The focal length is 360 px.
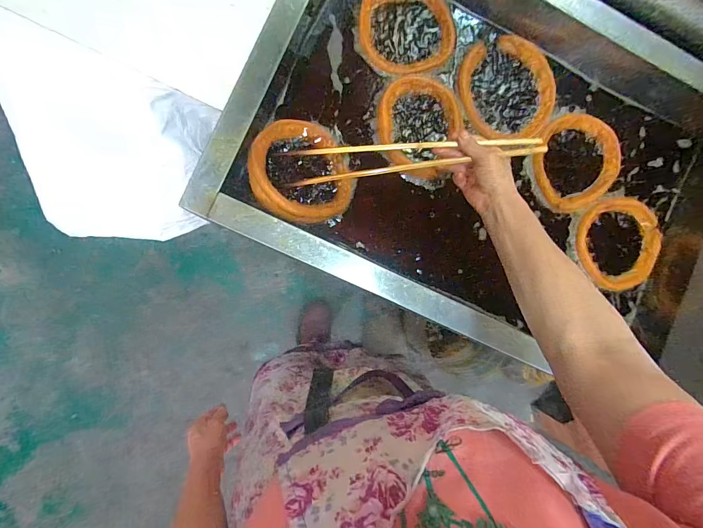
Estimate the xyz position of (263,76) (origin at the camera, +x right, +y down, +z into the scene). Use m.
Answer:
(-0.127, -0.270, 0.514)

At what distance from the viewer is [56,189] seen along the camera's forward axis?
770mm

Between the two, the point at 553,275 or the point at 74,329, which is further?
the point at 74,329

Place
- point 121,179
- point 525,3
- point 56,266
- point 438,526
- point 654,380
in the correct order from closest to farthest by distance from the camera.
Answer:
point 438,526 < point 654,380 < point 525,3 < point 121,179 < point 56,266

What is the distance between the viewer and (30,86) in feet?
2.092

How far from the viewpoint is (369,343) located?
1.361m

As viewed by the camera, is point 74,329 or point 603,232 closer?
point 603,232

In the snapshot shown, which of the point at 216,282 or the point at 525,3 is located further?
the point at 216,282

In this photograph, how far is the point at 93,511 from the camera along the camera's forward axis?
4.227 ft

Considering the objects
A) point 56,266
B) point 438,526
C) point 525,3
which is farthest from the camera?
point 56,266

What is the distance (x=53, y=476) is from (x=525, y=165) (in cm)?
178.5

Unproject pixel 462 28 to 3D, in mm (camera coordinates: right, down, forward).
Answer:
(200, -422, 640)

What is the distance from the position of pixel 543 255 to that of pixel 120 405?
1.459 m

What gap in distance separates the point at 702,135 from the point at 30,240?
1868 millimetres

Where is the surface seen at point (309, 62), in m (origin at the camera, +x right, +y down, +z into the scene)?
(-0.071, -0.337, 0.595)

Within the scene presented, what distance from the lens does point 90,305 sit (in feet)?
4.089

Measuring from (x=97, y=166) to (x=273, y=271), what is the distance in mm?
657

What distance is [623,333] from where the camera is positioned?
332 mm

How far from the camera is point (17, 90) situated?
2.076ft

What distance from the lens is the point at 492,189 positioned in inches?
18.56

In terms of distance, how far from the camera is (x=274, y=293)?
1320mm

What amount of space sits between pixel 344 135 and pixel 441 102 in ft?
0.601

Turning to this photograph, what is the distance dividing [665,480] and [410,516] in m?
0.165
